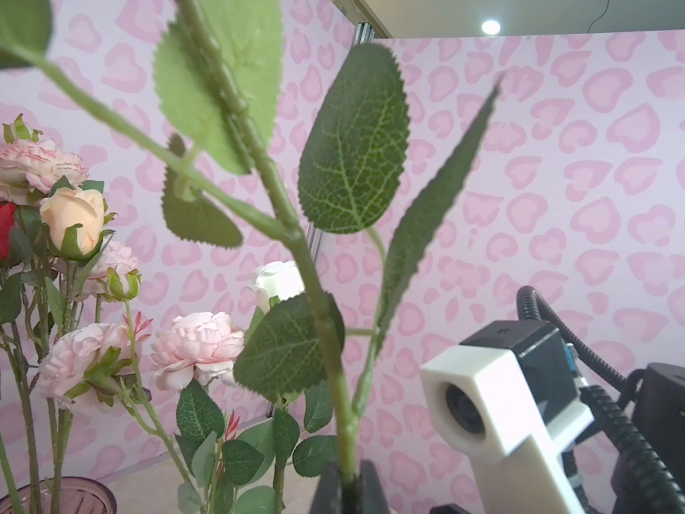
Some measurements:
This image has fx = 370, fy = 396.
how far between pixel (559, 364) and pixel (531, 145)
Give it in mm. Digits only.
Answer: 675
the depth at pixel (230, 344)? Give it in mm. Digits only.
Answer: 273
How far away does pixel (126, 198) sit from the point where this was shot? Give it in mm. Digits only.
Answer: 588
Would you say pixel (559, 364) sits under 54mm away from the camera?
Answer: no
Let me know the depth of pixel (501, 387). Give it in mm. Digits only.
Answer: 118
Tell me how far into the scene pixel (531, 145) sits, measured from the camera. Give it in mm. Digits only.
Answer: 699
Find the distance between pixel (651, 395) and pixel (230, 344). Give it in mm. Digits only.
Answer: 249
